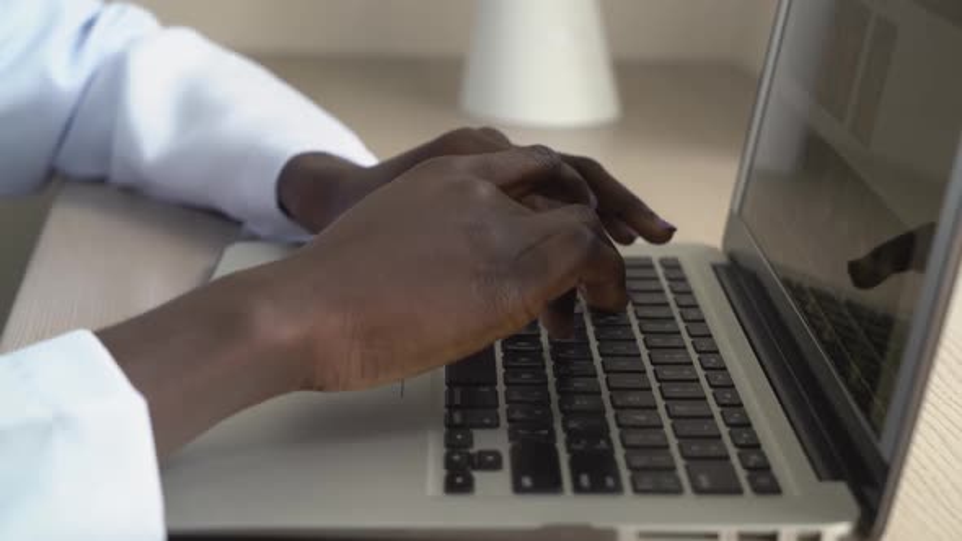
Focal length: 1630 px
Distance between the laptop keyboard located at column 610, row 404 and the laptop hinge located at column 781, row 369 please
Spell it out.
seven centimetres
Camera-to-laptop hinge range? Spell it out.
sixty-two centimetres
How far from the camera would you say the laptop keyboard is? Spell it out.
fifty-nine centimetres
